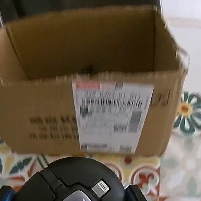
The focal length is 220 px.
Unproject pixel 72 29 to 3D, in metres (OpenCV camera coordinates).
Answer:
(-0.039, -0.108, 0.315)

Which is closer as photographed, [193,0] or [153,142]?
[153,142]

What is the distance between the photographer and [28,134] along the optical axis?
0.273m

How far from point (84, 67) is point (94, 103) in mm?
161

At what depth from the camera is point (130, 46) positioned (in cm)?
33.0

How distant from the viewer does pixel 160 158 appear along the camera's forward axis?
0.971 feet

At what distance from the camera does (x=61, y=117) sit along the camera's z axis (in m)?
0.239

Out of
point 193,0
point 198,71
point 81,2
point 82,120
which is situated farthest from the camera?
point 193,0

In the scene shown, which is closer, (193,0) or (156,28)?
(156,28)

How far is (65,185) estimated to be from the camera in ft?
0.333

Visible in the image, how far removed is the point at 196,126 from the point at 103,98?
195 mm

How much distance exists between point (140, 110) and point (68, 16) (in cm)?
17.6

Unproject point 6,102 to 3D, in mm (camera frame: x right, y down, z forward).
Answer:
(-103, 0, 225)

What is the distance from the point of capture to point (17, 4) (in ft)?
5.035

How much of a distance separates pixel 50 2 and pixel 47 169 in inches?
65.53

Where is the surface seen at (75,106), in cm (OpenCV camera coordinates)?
(-2.6, 0.6, 22.3)

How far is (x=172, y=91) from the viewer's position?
199 mm

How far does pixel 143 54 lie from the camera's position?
0.339m

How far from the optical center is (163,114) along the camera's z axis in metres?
0.224

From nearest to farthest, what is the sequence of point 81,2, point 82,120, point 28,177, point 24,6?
1. point 82,120
2. point 28,177
3. point 81,2
4. point 24,6

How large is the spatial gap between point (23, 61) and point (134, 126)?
22.9cm

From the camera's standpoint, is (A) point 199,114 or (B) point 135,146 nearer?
(B) point 135,146

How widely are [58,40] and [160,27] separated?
15.6cm
